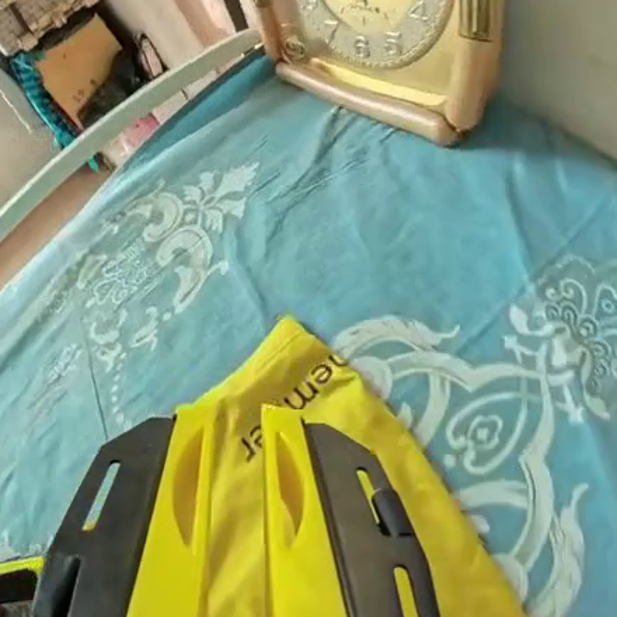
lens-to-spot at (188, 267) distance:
473 mm
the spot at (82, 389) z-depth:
416 mm
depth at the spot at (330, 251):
412 mm
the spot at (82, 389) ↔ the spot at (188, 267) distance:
200 mm
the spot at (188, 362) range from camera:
388 mm
